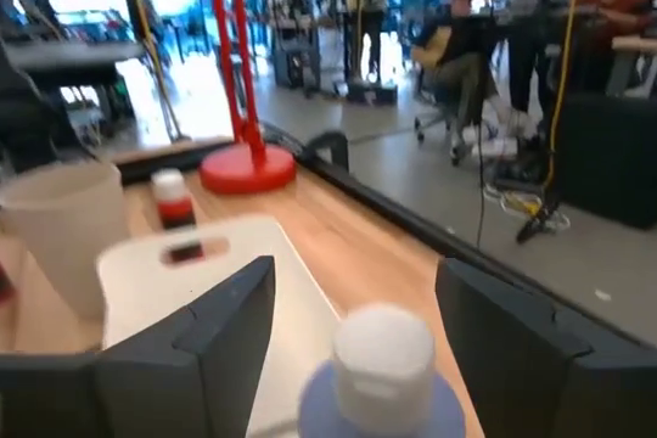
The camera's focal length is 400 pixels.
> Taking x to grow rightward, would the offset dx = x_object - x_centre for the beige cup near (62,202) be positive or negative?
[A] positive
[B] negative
B
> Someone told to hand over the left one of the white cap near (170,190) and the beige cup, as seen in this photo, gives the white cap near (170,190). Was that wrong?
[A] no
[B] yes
B
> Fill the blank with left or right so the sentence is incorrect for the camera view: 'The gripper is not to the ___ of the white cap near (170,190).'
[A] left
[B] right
B
